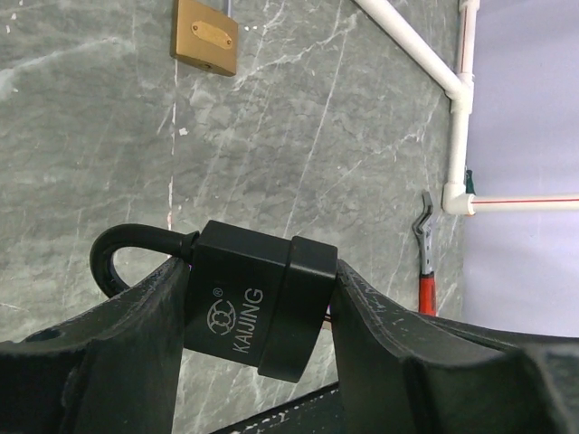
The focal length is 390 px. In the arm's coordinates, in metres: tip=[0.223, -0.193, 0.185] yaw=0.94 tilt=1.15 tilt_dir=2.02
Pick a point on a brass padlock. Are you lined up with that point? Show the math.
Brass padlock: pixel (206, 32)
Spot straight below the gripper: (265, 265)
Offset right in the picture: about 0.072 m, after correcting for the viewing angle (in raw pixels, the point is left of the landing spot)
Offset up in the picture: about 0.173 m
Picture right, in the arm's axes = (cos(yaw), sin(yaw)) = (cos(0.94), sin(0.94)) = (0.590, 0.808)
Picture up, in the arm's axes = (-sin(yaw), cos(yaw)) = (-0.808, 0.590)
Move = offset right * picture right + offset up * picture up = 0.072 * (0.590, 0.808) + 0.173 * (-0.808, 0.590) = (-0.097, 0.160) m
Goal = tip + move = (0.223, -0.193) + (-0.097, 0.160) = (0.126, -0.033) m
Distance to move = sqrt((-0.097)^2 + 0.160^2) = 0.187 m
Lined up (within 0.02 m)? 0.187 >= 0.02, so no
